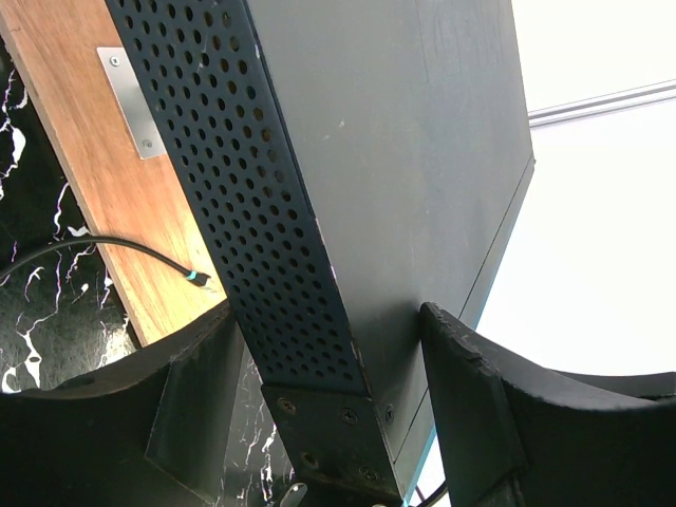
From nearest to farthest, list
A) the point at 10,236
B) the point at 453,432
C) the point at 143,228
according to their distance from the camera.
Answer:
the point at 453,432, the point at 10,236, the point at 143,228

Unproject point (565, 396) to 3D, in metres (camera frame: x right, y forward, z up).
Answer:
(0.036, 0.066, -0.022)

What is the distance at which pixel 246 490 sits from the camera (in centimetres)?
49.4

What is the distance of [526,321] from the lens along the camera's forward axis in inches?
34.02

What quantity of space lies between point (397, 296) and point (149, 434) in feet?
0.276

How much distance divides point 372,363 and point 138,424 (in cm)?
6.5

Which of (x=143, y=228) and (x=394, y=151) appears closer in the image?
(x=394, y=151)

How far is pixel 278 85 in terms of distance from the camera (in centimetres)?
8.8

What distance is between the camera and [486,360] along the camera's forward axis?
0.090 m

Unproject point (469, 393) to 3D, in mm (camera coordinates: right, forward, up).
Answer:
(30, 95, -32)

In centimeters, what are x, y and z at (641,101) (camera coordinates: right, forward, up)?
(60.2, 81.1, 31.0)

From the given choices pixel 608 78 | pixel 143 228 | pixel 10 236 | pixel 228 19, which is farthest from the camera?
pixel 608 78

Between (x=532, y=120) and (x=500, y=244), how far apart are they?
753mm

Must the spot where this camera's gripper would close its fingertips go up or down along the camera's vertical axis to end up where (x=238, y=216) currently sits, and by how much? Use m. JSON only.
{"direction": "up", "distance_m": 0.030}

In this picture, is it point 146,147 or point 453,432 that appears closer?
point 453,432

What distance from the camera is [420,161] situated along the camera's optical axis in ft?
0.523

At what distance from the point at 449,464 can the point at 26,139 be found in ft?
1.224

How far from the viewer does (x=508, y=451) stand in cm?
7.3

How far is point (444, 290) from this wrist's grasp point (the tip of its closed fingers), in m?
0.053

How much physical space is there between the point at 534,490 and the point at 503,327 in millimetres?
885

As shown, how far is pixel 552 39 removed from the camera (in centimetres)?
76.6

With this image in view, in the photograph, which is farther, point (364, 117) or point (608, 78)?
point (608, 78)

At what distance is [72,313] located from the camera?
33.8 centimetres

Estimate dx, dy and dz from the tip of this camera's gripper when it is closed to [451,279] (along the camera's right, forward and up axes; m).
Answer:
(0.052, 0.034, 0.009)

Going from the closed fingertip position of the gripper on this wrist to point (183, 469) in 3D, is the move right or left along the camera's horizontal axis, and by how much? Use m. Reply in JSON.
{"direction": "left", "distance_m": 0.031}

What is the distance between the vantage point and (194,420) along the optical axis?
9.3 cm

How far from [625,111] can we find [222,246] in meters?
0.984
